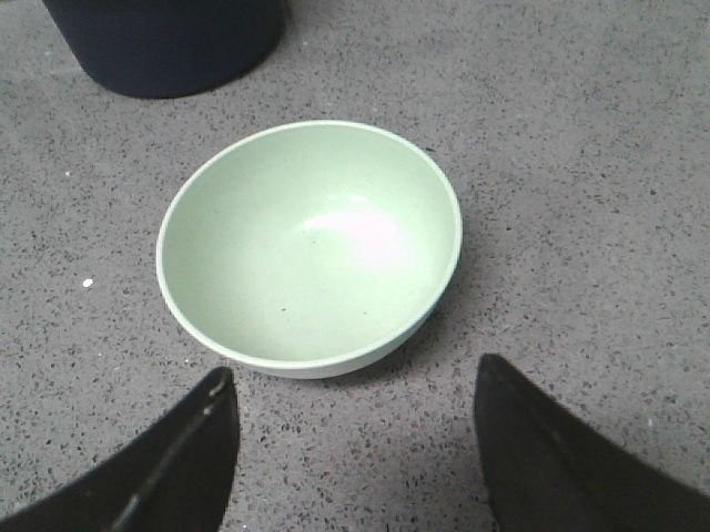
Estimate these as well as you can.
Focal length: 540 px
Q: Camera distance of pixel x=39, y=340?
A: 0.288 m
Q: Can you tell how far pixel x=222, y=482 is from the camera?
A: 0.099 m
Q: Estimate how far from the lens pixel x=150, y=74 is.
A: 0.374 m
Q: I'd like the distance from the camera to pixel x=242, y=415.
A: 0.256 m
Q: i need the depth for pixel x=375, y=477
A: 0.234 m
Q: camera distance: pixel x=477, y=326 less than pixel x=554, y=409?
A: no
